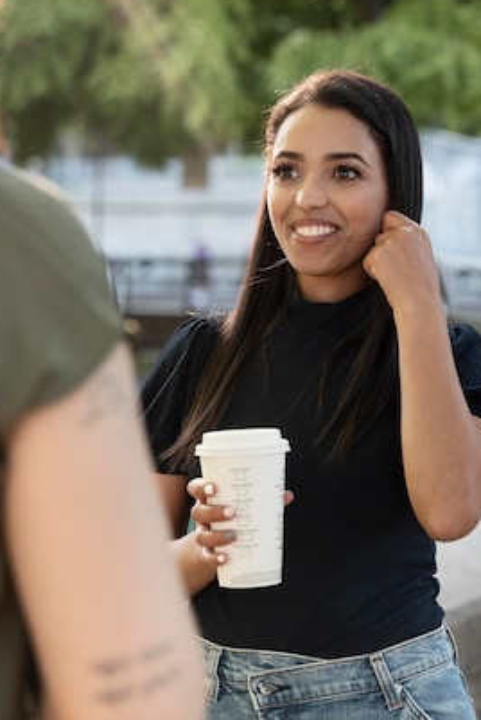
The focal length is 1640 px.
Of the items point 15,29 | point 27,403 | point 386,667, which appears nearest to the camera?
point 27,403

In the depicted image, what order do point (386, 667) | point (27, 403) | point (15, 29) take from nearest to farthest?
point (27, 403) → point (386, 667) → point (15, 29)

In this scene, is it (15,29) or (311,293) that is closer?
(311,293)

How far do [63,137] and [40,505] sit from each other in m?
19.2

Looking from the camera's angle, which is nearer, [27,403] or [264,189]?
[27,403]

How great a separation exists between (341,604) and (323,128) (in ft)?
2.17

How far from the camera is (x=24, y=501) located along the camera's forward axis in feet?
3.62

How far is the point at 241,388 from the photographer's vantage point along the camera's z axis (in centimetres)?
230

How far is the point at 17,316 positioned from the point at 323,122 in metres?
1.29

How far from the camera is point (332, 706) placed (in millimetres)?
2148

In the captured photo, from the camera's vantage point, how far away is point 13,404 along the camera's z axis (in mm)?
1078

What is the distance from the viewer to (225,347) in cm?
235

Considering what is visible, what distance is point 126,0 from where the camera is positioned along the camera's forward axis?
1549 centimetres

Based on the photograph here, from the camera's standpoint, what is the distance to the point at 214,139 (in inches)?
638

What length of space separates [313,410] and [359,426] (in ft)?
0.22

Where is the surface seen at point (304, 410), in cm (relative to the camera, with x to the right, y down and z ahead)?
(9, 7, 226)

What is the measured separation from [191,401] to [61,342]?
4.11 ft

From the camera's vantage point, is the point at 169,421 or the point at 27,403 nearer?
the point at 27,403

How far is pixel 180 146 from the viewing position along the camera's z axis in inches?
729

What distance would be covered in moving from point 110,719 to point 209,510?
2.69 feet

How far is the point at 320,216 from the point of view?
2287 millimetres

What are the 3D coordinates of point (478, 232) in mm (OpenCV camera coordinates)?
(3104, -1663, 21401)

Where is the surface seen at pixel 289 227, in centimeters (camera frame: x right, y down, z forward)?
(7, -19, 232)
